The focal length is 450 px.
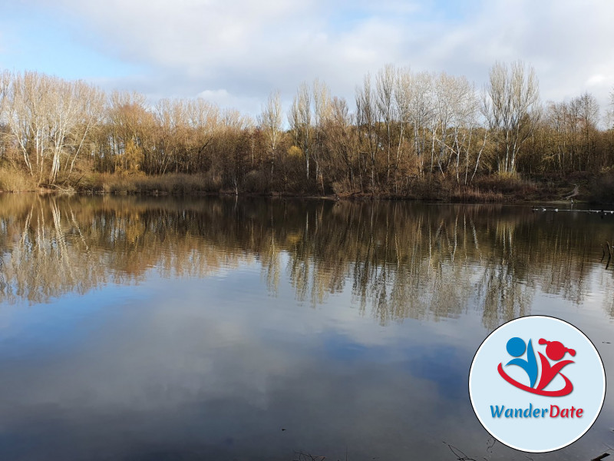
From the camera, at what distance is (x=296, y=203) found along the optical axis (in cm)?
3816

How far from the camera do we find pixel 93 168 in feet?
176

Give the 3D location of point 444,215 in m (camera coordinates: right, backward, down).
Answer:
(8.40, -27.36, -0.91)

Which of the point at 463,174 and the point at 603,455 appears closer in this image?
the point at 603,455

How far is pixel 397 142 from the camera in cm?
4509

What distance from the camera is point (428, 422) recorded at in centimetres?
419

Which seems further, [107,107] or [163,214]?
[107,107]

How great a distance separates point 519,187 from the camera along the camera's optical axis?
133 feet

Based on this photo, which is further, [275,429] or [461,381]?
[461,381]

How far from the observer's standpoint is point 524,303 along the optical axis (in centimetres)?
835

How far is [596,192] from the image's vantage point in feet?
114

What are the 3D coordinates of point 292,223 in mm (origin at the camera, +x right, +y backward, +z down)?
(-688, -21750, -316)

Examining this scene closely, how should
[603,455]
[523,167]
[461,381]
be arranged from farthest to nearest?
[523,167], [461,381], [603,455]

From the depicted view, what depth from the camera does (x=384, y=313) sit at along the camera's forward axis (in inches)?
303

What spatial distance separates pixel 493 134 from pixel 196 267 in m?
39.2

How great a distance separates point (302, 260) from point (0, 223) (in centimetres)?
1407

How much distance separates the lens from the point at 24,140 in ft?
143

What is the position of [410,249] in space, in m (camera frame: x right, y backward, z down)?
(3.35, -14.44, 0.61)

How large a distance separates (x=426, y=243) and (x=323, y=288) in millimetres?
7392

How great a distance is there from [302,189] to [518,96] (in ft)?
75.2

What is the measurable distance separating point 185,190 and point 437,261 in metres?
44.7

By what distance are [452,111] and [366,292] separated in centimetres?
3640

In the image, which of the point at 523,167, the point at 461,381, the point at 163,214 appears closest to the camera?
the point at 461,381
